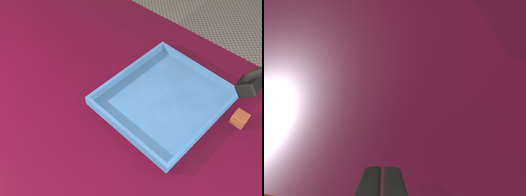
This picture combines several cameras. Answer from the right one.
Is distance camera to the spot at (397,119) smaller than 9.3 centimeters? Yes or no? No.
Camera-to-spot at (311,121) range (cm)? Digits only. 13.8
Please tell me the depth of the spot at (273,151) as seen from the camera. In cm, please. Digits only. 15.8
